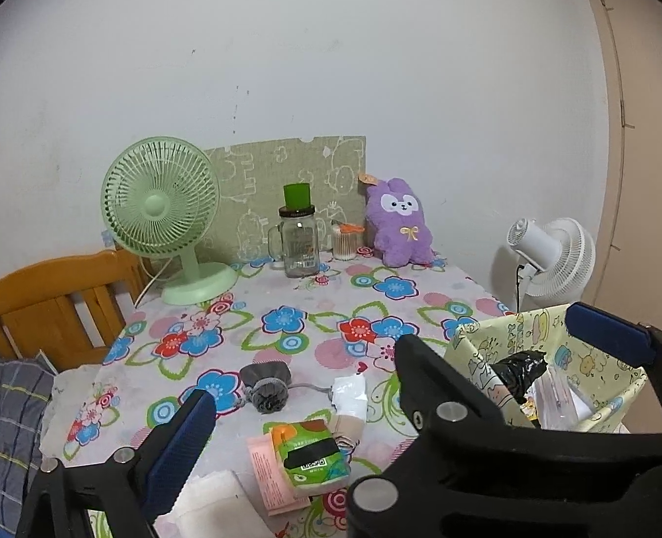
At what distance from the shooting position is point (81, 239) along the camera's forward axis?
0.588 m

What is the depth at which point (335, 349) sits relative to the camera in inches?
15.82

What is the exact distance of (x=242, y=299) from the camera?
54.6cm

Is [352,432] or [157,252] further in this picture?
[157,252]

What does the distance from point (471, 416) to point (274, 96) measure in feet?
2.310

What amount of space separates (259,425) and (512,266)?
37.73 inches

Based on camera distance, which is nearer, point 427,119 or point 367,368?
point 367,368

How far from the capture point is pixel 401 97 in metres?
0.646

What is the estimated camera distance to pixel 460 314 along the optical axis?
0.464 meters

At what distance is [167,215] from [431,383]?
0.475 metres

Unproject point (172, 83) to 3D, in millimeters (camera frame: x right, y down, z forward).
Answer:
(-353, -437, 522)

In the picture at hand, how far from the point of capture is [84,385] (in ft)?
1.394

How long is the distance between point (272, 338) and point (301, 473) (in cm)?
24.1

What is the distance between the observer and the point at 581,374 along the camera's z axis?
0.253 meters

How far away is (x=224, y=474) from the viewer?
212 mm

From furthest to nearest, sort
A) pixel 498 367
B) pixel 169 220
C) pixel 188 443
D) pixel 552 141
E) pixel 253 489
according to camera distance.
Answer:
1. pixel 552 141
2. pixel 169 220
3. pixel 498 367
4. pixel 253 489
5. pixel 188 443

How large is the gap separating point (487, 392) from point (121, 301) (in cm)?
83.9

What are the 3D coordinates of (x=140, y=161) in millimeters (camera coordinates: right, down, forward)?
(-300, -183, 392)

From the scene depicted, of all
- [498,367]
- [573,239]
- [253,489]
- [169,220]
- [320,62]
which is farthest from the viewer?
[573,239]

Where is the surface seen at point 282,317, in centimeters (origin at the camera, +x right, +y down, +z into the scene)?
(-7.8, 7.9, 48.3)

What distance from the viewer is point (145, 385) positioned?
1.103 ft

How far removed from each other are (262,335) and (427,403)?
0.396 meters

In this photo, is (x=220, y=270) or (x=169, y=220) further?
(x=220, y=270)
